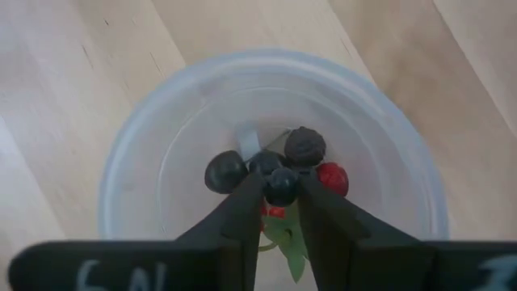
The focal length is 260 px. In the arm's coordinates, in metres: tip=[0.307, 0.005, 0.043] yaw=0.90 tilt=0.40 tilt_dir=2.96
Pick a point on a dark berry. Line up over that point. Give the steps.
Dark berry: pixel (281, 187)
Going straight down, the gripper lands at: (284, 188)
Offset right in the image ~ -0.001 m
Offset up in the image ~ 0.002 m
Image right, in the arm's axes = (cos(yaw), sin(yaw)) = (cos(0.90), sin(0.90)) = (0.622, 0.783)
Image up, in the arm's axes = (-sin(yaw), cos(yaw)) = (-0.783, 0.622)
Move = offset right * image right + offset up * image up = -0.001 * (0.622, 0.783) + 0.002 * (-0.783, 0.622) = (-0.002, 0.000) m
Goal = tip + move = (0.307, 0.005) + (-0.002, 0.000) = (0.305, 0.005) m
Distance to move = sqrt((-0.002)**2 + 0.000**2) = 0.002 m
Lined up before the move (within 0.02 m)? 0.002 < 0.02, so yes
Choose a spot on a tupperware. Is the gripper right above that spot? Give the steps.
Tupperware: pixel (194, 137)
Going straight down, the gripper lands at: (284, 188)
Offset right in the image ~ -0.062 m
Offset up in the image ~ 0.022 m
Image right, in the arm's axes = (cos(yaw), sin(yaw)) = (cos(0.90), sin(0.90)) = (0.622, 0.783)
Image up, in the arm's axes = (-sin(yaw), cos(yaw)) = (-0.783, 0.622)
Move = offset right * image right + offset up * image up = -0.062 * (0.622, 0.783) + 0.022 * (-0.783, 0.622) = (-0.056, -0.035) m
Goal = tip + move = (0.307, 0.005) + (-0.056, -0.035) = (0.251, -0.030) m
Distance to move = sqrt((-0.056)**2 + (-0.035)**2) = 0.066 m
Lined up (within 0.02 m)? 0.066 >= 0.02, so no
